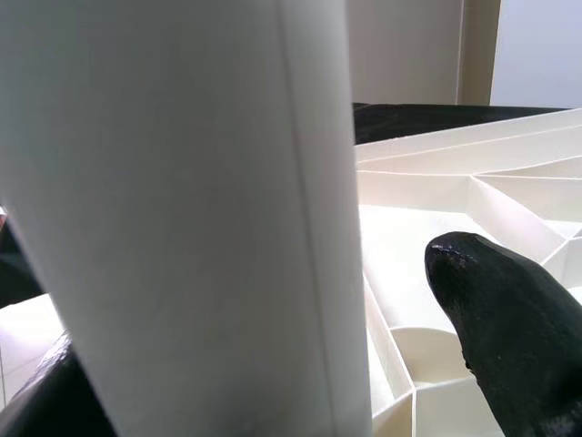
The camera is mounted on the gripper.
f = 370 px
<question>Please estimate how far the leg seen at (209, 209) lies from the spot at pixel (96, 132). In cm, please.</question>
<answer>roughly 1.4 centimetres</answer>
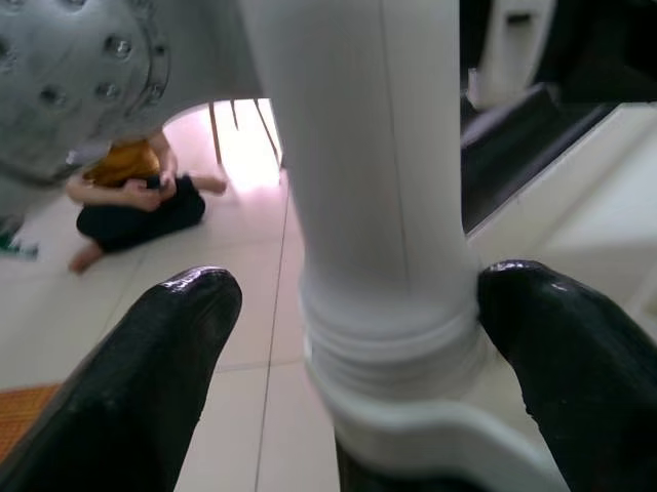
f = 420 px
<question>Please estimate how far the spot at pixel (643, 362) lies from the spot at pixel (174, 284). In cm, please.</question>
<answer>roughly 8.2 centimetres</answer>
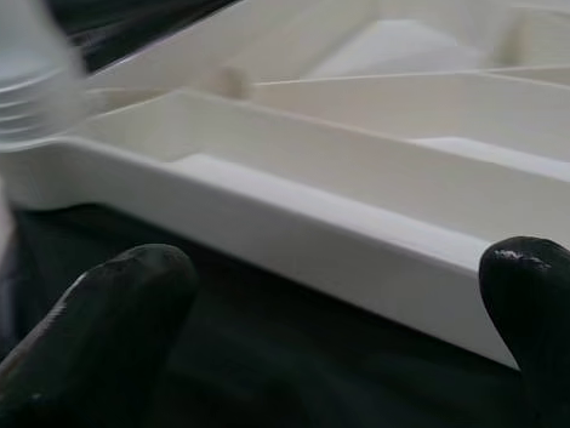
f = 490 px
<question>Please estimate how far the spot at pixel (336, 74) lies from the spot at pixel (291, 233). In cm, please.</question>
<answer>roughly 17.0 centimetres</answer>
